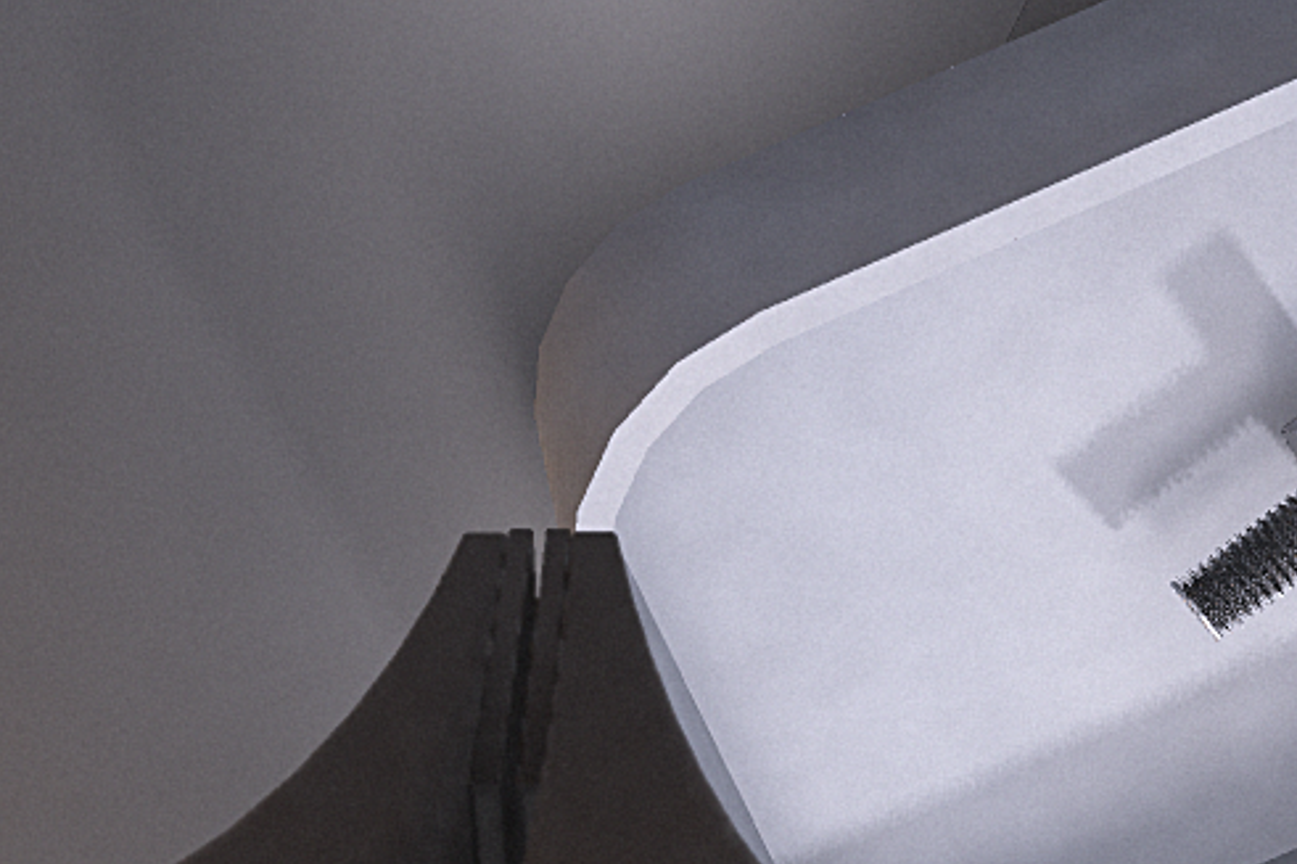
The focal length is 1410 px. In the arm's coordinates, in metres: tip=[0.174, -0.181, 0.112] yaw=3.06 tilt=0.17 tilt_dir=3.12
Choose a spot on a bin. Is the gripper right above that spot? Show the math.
Bin: at (1081, 450)
Going straight down, the gripper lands at: (450, 63)
Gap right in the image ≈ 0.127 m
Gap up in the image ≈ -0.090 m
Image right, in the arm's axes = (cos(yaw), sin(yaw)) = (cos(3.06), sin(3.06)) = (-0.997, 0.082)
Image up, in the arm's axes = (-sin(yaw), cos(yaw)) = (-0.082, -0.997)
Move = gap right × image right + gap up × image up = 0.127 × (-0.997, 0.082) + (-0.090) × (-0.082, -0.997) = (-0.119, 0.100) m
Goal = tip + move = (0.174, -0.181) + (-0.119, 0.100) = (0.055, -0.081) m
Length of the move = √((-0.119)² + 0.100²) = 0.155 m
Lined up (within 0.02 m)? 0.155 ≥ 0.02, so no
